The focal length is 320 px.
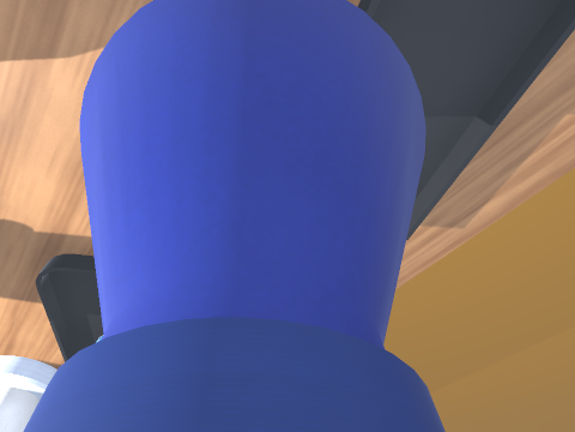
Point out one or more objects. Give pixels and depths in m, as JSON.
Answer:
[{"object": "bottle", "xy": [246, 221], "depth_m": 0.025}, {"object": "tray", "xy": [470, 71], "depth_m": 0.170}]

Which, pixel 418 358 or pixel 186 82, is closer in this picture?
pixel 186 82

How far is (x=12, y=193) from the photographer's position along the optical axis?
19.5 centimetres

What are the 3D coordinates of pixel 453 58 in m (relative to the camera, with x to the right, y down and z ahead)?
(0.080, -0.077, 0.165)

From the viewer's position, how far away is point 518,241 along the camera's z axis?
4.679 ft

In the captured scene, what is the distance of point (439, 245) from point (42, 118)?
26.7cm

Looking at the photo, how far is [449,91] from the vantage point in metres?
0.175

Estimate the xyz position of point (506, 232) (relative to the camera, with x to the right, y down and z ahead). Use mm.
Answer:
(879, 66, 1390)

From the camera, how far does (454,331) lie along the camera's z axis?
1793mm

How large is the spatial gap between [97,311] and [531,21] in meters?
0.339

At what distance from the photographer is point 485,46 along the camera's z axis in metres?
0.163

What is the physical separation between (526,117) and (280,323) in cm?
22.5

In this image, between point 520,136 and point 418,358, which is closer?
point 520,136

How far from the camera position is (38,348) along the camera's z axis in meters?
0.295

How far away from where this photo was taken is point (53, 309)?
24.8 centimetres

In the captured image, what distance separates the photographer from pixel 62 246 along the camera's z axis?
0.731ft

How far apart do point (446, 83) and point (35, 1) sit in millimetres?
201
